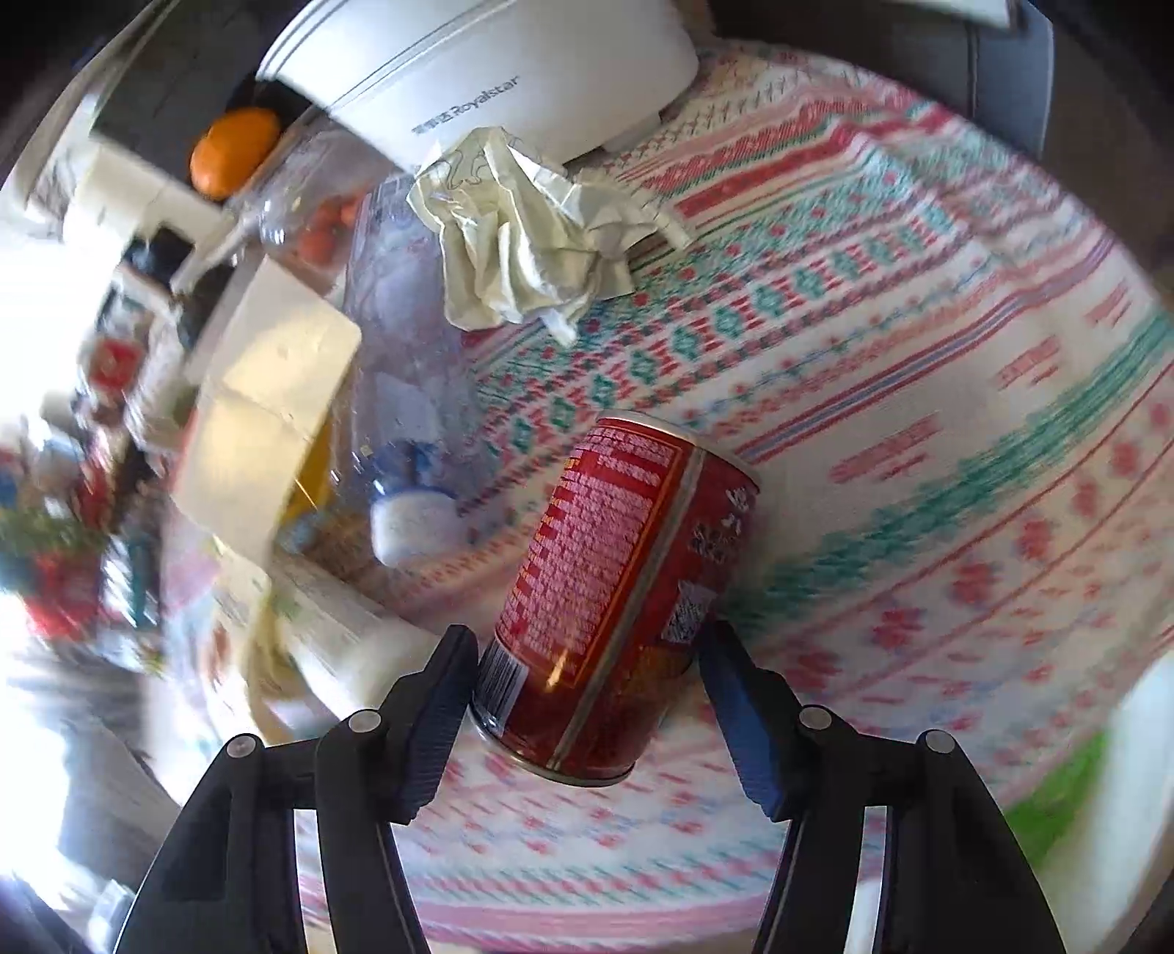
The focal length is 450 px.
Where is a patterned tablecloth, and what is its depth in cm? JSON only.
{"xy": [917, 381], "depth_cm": 11.2}
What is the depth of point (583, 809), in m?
0.134
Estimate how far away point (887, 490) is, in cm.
11.3
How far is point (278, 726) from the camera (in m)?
0.149
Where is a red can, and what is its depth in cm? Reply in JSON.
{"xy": [624, 558], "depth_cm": 9.5}
